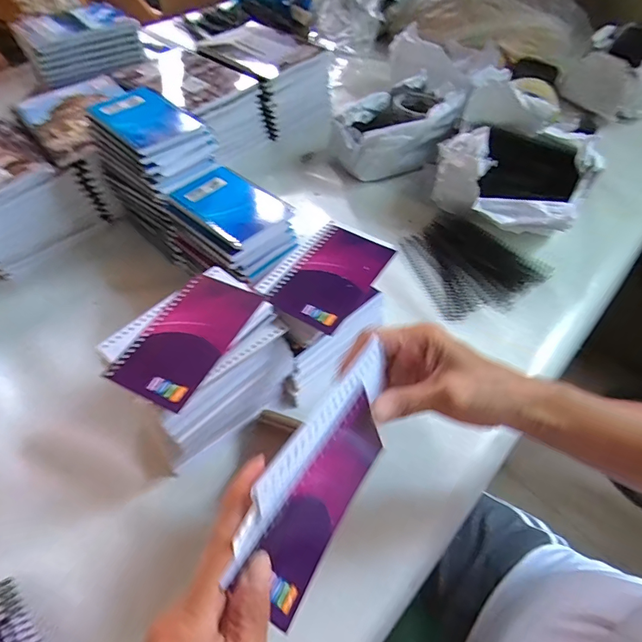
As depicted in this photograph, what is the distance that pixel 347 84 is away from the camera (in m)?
0.954

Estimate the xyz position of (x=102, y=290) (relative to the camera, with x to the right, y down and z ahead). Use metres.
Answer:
(-0.295, -0.042, 0.559)

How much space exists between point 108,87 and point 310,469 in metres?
0.706

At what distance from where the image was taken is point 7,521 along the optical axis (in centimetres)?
37.2

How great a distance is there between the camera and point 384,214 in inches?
25.39

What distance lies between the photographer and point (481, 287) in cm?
54.3

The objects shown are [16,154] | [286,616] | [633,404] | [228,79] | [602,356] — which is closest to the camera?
[286,616]

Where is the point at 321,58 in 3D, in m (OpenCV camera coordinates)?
(0.002, -0.506, 0.797)

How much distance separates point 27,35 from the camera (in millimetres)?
800

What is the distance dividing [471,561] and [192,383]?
1.268 feet

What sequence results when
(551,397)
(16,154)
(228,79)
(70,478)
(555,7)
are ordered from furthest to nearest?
(555,7)
(228,79)
(16,154)
(70,478)
(551,397)

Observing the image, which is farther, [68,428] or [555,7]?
[555,7]

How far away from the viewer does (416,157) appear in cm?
67.8

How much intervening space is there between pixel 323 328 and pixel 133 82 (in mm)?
606

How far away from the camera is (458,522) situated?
1.217ft

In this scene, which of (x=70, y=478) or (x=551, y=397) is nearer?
(x=551, y=397)

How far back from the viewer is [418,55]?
0.767 metres

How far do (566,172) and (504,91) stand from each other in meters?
0.149

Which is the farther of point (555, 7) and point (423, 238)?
point (555, 7)

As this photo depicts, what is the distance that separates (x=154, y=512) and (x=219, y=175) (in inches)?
14.93

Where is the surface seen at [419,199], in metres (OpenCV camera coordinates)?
(0.154, -0.191, 0.650)

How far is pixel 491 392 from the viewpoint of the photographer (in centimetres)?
27.2

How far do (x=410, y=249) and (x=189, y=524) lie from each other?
43.9cm
